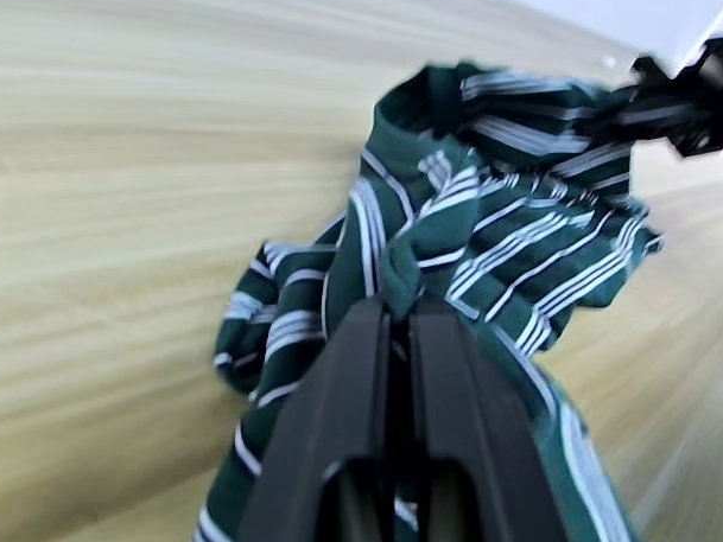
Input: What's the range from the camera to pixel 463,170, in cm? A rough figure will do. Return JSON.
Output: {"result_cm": 14}
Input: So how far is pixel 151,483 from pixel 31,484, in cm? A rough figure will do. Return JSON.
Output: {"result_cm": 3}
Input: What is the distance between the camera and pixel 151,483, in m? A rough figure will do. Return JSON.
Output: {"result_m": 0.10}
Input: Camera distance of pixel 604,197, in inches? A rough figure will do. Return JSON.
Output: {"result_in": 10}
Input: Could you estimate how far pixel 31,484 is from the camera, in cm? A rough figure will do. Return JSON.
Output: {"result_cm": 9}
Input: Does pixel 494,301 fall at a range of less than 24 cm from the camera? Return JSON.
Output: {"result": true}
